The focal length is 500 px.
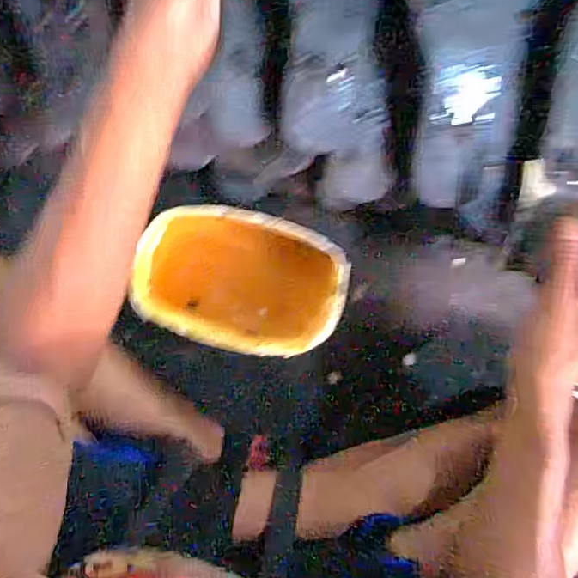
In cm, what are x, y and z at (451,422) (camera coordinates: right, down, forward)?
(14.6, 12.3, 48.1)

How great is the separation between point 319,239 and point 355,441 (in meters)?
0.201

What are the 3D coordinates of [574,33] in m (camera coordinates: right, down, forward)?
(0.235, -0.213, 0.443)

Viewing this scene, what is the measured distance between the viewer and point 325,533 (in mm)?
470

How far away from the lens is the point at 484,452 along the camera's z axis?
458mm

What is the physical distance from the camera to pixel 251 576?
443 mm

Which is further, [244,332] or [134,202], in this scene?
[244,332]

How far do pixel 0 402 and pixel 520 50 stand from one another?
18.97 inches

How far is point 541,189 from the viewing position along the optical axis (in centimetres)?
42.2

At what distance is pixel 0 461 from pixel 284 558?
0.932ft

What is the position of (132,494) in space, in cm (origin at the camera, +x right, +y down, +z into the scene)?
(-14.3, 18.7, 45.0)

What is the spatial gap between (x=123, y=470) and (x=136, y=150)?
0.302 m

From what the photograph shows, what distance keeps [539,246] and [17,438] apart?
405 mm

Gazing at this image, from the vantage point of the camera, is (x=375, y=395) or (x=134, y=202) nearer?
(x=134, y=202)

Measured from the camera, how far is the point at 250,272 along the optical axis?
0.509 meters

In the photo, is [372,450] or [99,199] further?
[372,450]

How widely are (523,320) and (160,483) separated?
0.353 metres

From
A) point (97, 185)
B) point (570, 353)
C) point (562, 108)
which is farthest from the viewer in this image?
point (562, 108)

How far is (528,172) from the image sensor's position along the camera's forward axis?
42.6 cm

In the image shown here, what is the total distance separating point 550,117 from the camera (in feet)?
1.521

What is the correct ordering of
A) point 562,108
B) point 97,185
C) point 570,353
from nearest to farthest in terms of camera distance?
point 97,185
point 570,353
point 562,108

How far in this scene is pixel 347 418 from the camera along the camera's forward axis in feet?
1.679

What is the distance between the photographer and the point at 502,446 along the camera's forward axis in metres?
0.447
